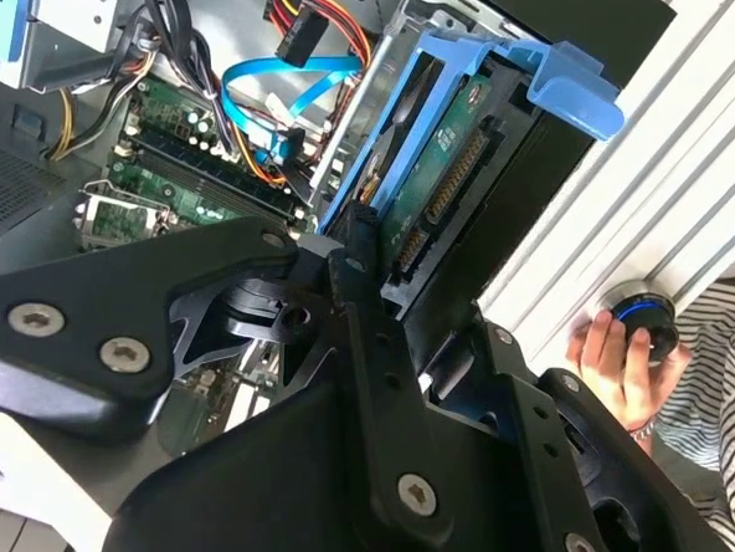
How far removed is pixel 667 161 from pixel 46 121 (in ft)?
1.694

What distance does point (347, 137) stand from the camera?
26.5cm

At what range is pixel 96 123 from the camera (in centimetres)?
38.2

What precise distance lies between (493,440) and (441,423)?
0.44 inches

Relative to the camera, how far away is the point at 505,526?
73 millimetres

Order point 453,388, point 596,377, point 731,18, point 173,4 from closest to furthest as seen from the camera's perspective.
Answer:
point 453,388, point 173,4, point 731,18, point 596,377

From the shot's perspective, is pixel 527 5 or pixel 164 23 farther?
pixel 164 23

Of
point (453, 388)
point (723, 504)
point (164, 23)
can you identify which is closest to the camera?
point (453, 388)

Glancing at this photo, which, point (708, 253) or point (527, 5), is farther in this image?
point (708, 253)

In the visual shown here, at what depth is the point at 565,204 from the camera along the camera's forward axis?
1.436 ft

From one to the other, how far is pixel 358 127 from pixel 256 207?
0.572 feet

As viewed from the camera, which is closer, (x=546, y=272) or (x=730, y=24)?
(x=730, y=24)

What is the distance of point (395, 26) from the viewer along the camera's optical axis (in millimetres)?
242

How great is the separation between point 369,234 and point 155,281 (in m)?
0.071

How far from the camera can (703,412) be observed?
74.4 cm

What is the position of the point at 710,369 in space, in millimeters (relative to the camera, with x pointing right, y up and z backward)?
(504, -138, -713)

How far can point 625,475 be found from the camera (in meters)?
0.096

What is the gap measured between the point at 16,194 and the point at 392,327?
1.161 feet

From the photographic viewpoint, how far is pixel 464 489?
7.6cm

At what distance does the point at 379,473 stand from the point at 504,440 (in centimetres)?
3.4

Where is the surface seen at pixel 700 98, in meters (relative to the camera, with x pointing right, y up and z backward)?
(0.267, 0.142, -0.392)

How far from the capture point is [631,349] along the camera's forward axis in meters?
0.440

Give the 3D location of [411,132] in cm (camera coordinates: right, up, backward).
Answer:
(1.4, 4.5, -15.5)
